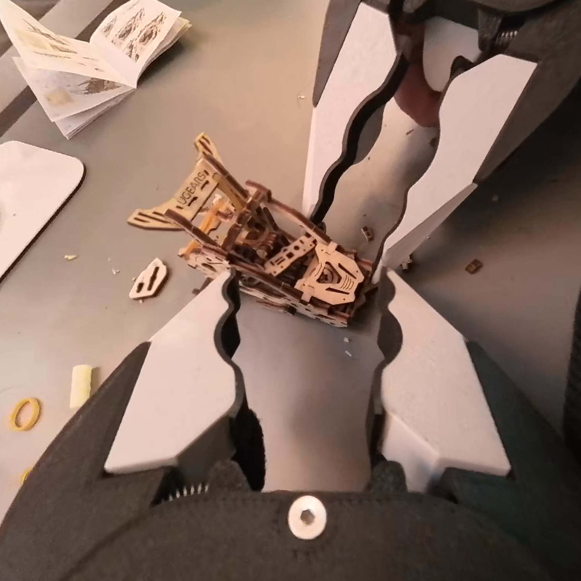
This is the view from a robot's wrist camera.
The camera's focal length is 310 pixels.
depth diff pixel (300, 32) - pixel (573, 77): 20 centimeters
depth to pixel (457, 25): 13 centimeters
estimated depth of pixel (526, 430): 6 centimeters
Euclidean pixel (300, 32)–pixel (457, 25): 23 centimeters
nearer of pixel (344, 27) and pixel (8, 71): pixel (344, 27)
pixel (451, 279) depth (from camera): 16 centimeters
